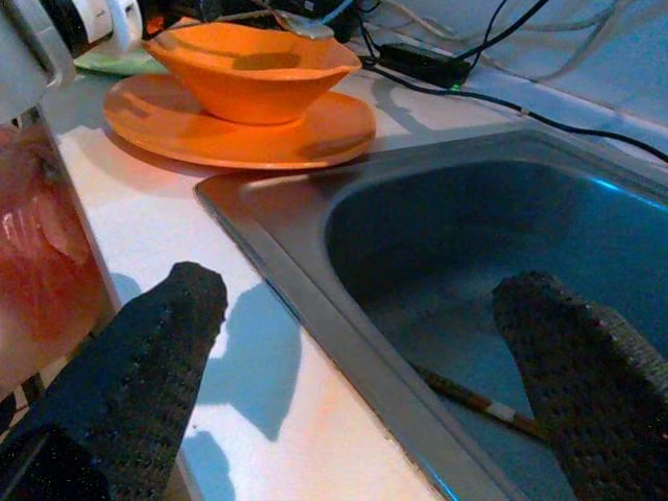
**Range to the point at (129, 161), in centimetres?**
28.5 cm

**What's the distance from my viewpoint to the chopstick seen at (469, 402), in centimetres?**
37.2 cm

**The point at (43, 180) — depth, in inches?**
16.3 in

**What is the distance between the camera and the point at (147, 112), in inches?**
13.1 in

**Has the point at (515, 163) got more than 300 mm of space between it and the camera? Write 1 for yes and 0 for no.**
1

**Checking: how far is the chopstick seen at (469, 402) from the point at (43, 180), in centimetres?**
46.0 cm

